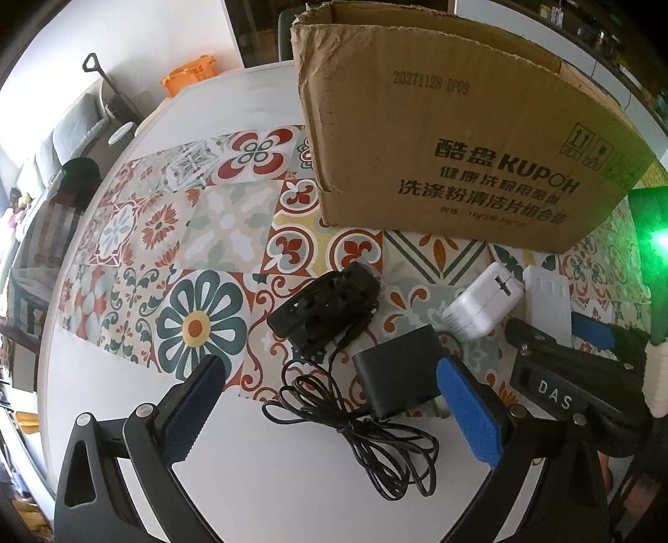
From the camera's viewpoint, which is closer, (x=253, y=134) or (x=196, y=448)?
(x=196, y=448)

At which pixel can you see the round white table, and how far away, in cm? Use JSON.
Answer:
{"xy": [259, 480], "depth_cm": 13.4}

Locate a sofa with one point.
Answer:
[54,142]

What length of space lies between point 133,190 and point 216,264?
0.22 meters

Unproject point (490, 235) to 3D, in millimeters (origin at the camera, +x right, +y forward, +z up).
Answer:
(128, 175, 39)

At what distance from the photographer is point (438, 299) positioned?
0.17 metres

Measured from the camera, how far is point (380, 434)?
0.13 m

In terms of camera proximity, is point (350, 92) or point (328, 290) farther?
point (328, 290)

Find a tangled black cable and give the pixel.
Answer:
(368,426)

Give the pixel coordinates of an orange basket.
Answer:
(190, 75)

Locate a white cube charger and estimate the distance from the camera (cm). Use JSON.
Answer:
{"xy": [484, 305], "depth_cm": 12.4}

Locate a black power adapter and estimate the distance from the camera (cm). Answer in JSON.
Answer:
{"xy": [397, 376], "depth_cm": 13.2}

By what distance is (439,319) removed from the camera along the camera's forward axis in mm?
168

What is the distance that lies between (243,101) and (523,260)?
17.12 inches

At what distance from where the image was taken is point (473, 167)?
11.7 centimetres

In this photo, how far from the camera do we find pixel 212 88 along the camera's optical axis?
374mm

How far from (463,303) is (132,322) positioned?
27.0 centimetres

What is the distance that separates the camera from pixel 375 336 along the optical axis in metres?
0.17

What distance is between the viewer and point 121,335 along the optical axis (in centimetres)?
18.4

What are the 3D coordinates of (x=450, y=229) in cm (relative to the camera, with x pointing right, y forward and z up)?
(9.1, 17.8, 4.2)

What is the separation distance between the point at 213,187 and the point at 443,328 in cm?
25.5

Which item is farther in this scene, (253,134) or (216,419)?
(253,134)

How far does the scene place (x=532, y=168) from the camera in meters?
0.10
